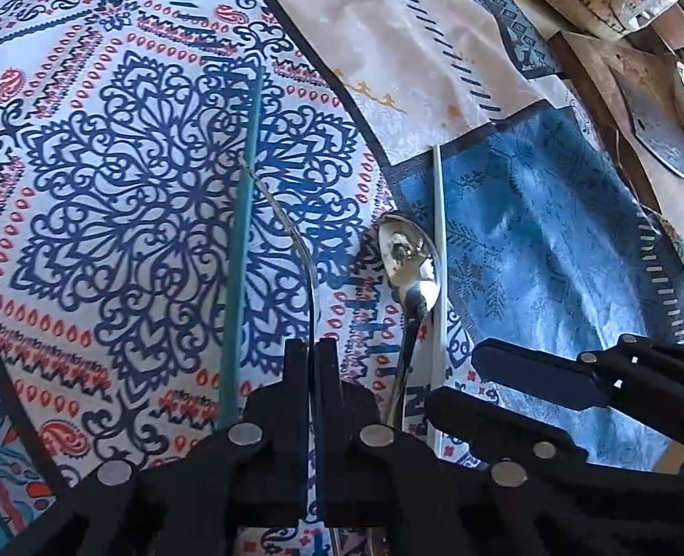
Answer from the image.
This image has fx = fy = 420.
- Checking: how far is pixel [17, 460] from my camera right now, in cm?
= 9.8
- At what distance from the camera does pixel [197, 464] appear, in cm?
= 7.2
- What is the distance between the camera and pixel [359, 491], in cm?
= 7.5
